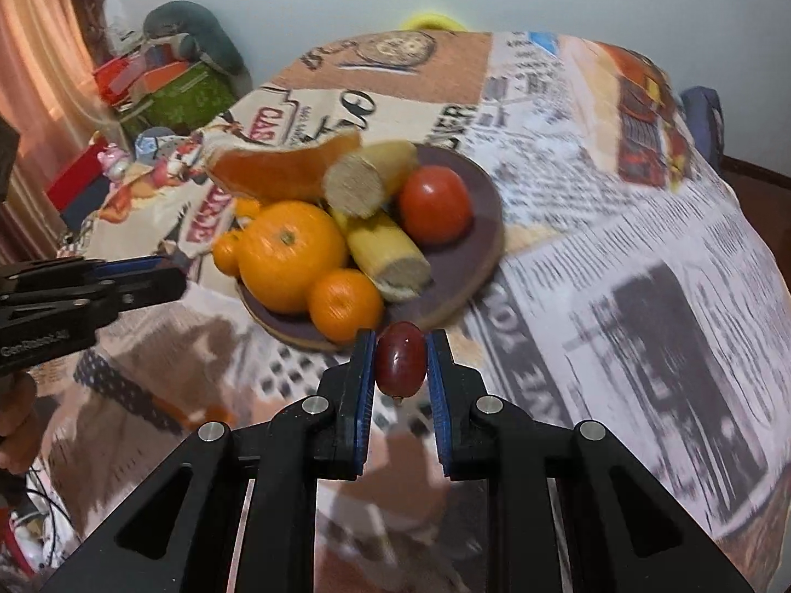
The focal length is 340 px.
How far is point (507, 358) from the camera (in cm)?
17.2
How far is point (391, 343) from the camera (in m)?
0.11
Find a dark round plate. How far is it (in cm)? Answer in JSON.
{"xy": [484, 203], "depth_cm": 22.3}
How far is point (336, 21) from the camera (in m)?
1.09
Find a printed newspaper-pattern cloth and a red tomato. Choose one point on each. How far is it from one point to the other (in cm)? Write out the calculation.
Printed newspaper-pattern cloth: pixel (653, 252), depth ≈ 18.5 cm
Red tomato: pixel (436, 206), depth ≈ 19.8 cm
Offset across the image ≈ 15.7 cm
Depth offset = 19.8 − 18.5 = 1.3 cm
Distance = √(offset across the image² + depth offset²) = √(15.7² + 1.3²) = 15.8 cm
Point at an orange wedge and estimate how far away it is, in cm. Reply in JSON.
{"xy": [287, 170], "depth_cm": 19.0}
